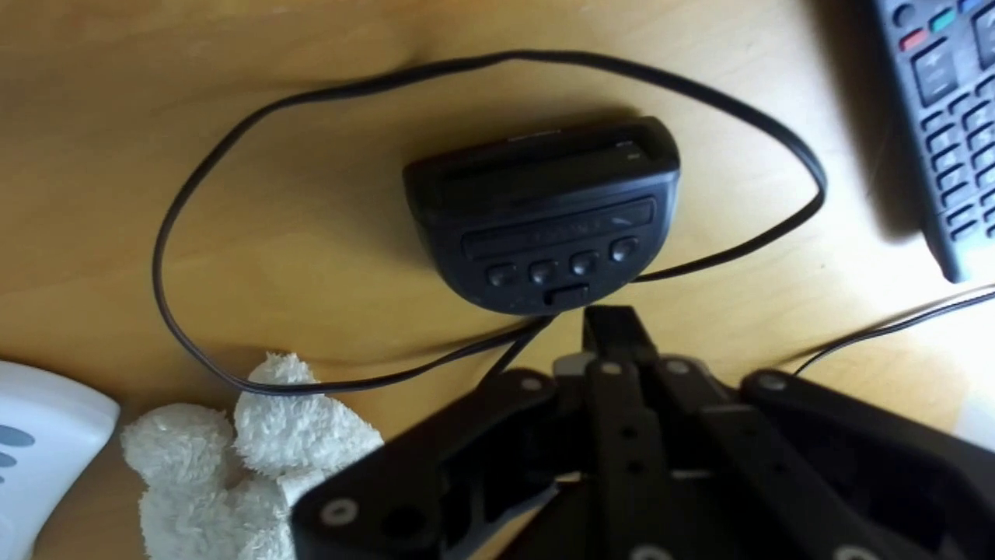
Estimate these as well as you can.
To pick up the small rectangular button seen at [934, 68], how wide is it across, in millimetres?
14
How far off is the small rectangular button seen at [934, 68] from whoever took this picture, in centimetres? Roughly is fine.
21
